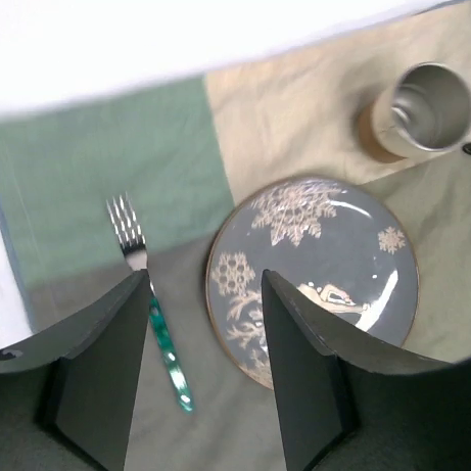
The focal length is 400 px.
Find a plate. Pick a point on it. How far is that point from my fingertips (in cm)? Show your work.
Where the fingertips would meet: pixel (204, 278), depth ~ 14.9 cm
Plate: pixel (316, 230), depth ~ 40.2 cm
Ahead = object depth - fingertip depth = 40.2 - 14.9 = 25.3 cm
Right of the fingertips ~ 10.9 cm
Down from the fingertips ~ -1.9 cm
Straight-line distance = sqrt(ahead**2 + right**2 + down**2) = sqrt(25.3**2 + 10.9**2 + (-1.9)**2) = 27.6 cm
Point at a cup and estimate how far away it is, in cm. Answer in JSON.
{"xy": [421, 118], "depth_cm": 40.6}
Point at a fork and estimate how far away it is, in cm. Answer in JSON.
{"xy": [121, 210], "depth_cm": 38.8}
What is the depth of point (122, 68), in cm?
39.7
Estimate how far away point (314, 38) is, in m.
0.416
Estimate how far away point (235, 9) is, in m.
0.411
